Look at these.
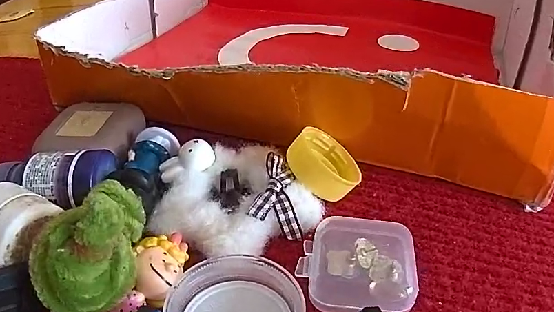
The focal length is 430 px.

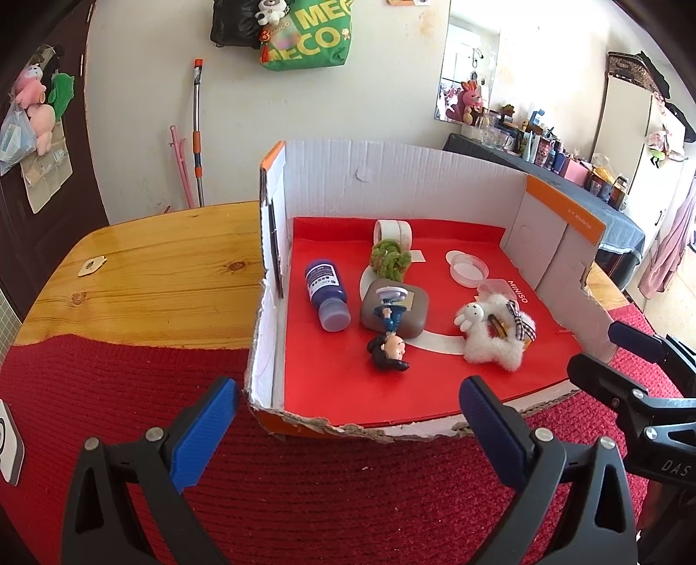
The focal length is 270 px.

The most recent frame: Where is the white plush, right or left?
Right
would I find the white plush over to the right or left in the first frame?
Left
